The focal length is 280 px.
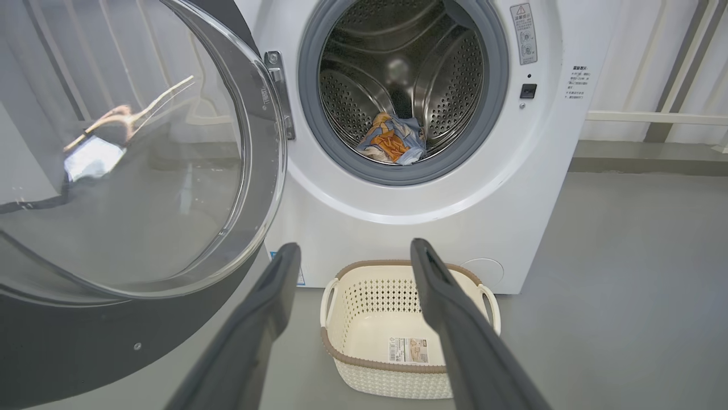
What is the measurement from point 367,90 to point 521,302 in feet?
2.191

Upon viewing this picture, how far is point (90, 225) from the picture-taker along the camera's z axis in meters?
0.214

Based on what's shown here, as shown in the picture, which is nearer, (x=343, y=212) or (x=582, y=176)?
(x=343, y=212)

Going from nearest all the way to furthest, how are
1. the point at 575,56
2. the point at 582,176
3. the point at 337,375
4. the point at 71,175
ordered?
the point at 71,175, the point at 575,56, the point at 337,375, the point at 582,176

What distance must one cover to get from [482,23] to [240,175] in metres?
0.396

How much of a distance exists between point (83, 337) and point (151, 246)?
0.293 feet

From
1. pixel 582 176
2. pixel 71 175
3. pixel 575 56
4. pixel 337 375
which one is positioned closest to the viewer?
pixel 71 175

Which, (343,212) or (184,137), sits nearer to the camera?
(184,137)

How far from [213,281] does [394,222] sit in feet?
1.204

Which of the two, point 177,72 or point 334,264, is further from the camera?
point 334,264

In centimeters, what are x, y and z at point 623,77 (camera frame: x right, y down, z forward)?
(110.4, -51.7, 111.5)

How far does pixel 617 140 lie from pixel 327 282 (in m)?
1.599

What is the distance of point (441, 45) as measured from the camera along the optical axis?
2.308ft

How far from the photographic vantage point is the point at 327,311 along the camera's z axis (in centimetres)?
52.9

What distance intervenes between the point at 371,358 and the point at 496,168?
1.394 feet

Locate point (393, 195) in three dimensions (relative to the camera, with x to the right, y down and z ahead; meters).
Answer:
(0.061, -0.007, 0.539)

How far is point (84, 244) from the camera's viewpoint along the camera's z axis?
210mm

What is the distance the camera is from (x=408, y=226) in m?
0.552

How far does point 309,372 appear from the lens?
520 mm

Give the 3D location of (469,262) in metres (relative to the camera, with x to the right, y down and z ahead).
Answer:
(0.227, 0.134, 0.588)

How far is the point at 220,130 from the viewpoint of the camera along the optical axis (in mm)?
329

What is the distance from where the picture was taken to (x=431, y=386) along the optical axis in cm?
39.4

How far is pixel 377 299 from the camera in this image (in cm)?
60.8
